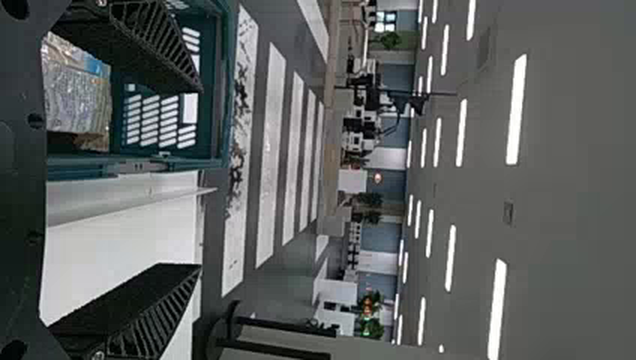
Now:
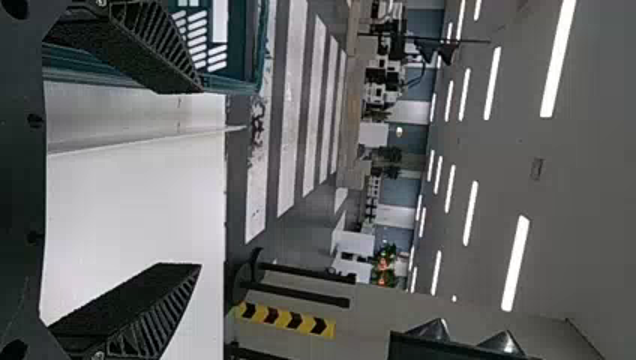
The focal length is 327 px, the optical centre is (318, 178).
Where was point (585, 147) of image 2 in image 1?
[549, 192]
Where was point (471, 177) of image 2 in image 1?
[449, 221]
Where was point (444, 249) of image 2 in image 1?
[428, 296]
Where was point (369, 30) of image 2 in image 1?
[346, 84]
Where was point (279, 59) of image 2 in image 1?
[258, 112]
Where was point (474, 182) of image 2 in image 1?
[452, 226]
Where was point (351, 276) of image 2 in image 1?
[333, 329]
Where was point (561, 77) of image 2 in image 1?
[521, 127]
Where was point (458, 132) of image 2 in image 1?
[434, 178]
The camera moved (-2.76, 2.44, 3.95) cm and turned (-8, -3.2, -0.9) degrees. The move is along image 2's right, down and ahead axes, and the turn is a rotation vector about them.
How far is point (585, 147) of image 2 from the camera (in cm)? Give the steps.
Match in image 1: (549, 192)
Lens distortion: small
Corrected for the turn = (549, 192) rotated by (8, 3.2, 0.9) degrees = (578, 150)
Disparity in x = 578 - 585 = -7 px, too small to triangulate
Estimated depth: about 280.0 cm
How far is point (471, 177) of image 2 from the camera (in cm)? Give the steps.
Match in image 1: (449, 221)
Lens distortion: small
Corrected for the turn = (449, 221) rotated by (8, 3.2, 0.9) degrees = (469, 178)
Disparity in x = 469 - 471 = -2 px, too small to triangulate
Estimated depth: about 648.0 cm
